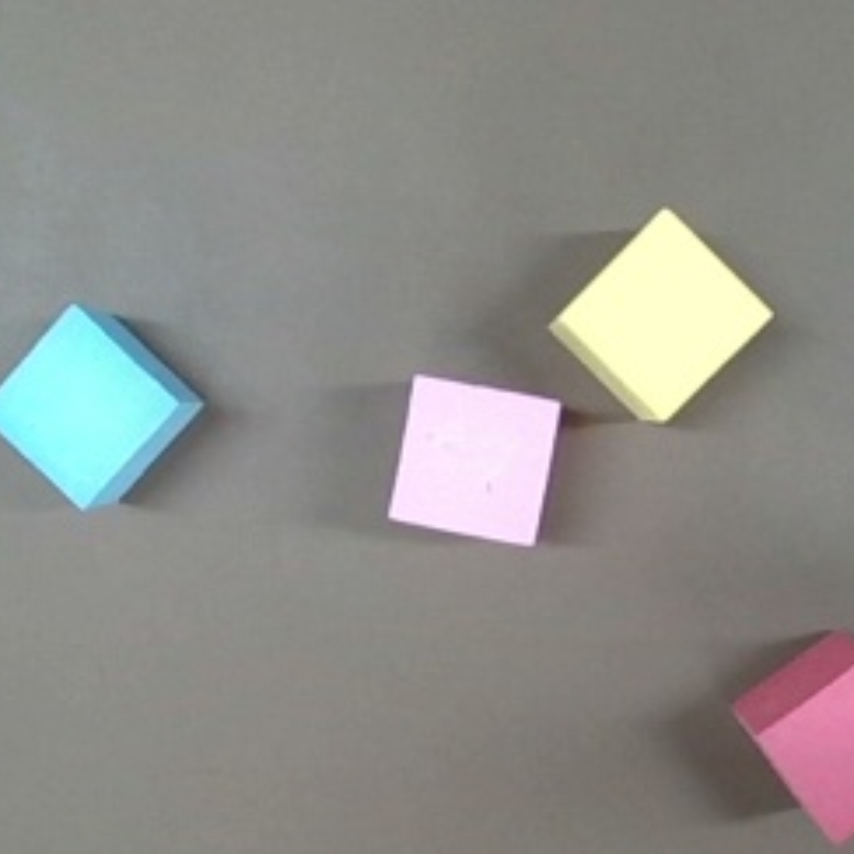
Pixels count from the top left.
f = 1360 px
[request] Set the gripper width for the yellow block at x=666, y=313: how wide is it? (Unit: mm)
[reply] About 65 mm.
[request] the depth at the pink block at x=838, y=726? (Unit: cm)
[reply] About 56.0 cm.
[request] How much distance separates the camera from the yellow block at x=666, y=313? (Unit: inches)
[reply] About 21.2 in.
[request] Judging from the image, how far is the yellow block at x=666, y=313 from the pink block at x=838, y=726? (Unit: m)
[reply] About 0.184 m.
